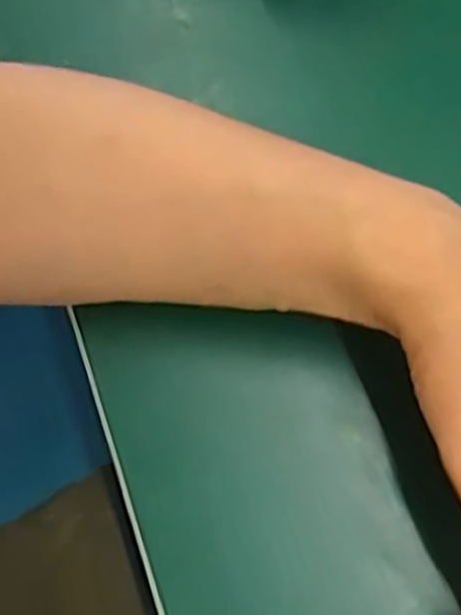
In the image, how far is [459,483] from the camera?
0.720 ft

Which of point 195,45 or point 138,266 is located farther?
point 195,45

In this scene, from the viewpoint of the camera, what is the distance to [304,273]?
0.249 meters

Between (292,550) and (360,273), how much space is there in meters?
0.118

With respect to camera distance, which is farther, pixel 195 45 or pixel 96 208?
pixel 195 45

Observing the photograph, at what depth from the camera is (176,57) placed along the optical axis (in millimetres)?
371

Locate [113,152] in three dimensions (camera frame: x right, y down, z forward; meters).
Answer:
(-0.041, -0.055, 0.262)

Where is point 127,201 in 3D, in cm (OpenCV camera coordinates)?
(-3.5, -3.7, 25.6)

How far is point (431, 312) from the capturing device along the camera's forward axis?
8.96 inches

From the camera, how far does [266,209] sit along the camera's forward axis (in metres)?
0.247

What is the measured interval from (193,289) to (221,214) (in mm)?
36

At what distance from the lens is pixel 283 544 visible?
11.54 inches

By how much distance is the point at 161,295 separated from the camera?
28.7 centimetres

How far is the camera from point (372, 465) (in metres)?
0.294

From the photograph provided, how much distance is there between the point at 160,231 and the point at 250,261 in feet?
0.107

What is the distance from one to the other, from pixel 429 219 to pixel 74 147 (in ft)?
0.422

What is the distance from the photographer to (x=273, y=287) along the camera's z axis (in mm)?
261

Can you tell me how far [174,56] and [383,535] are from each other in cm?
24.9

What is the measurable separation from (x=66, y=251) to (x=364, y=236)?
106 millimetres

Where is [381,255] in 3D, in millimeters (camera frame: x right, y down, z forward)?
(49, -17, 235)
